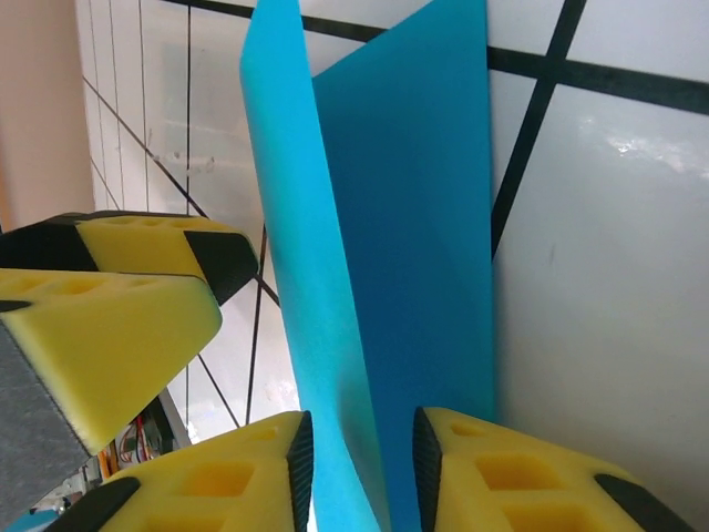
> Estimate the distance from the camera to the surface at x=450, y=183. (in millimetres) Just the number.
95
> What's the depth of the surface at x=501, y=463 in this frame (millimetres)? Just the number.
70
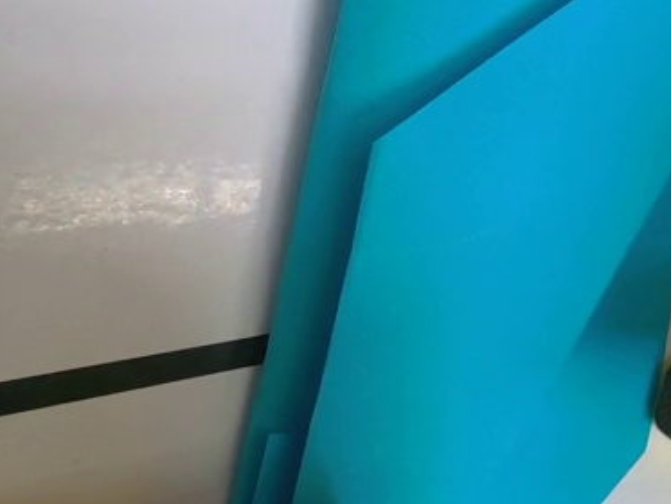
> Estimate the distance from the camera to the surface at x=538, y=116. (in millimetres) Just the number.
104
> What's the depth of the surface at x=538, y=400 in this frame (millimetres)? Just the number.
119
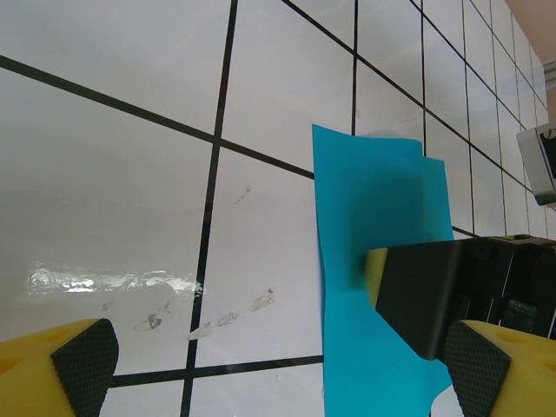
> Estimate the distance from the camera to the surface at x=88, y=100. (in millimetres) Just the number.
124
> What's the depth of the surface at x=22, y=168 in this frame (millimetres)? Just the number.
109
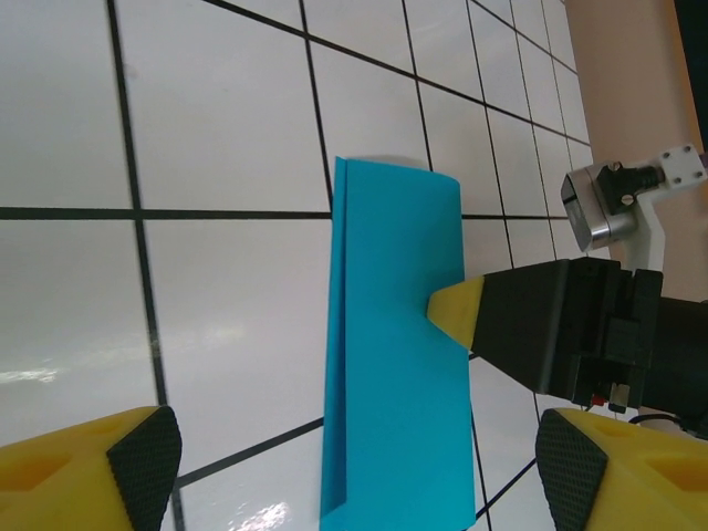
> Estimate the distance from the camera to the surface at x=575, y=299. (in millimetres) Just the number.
193
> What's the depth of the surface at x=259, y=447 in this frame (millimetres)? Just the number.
184
